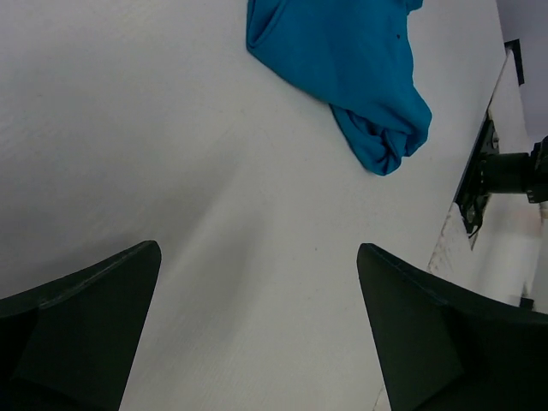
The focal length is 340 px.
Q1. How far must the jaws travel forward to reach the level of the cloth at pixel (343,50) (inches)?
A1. 6.2

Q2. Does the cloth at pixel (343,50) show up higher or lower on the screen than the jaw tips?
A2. higher

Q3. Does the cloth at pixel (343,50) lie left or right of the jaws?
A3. right

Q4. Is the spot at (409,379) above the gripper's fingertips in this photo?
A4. no

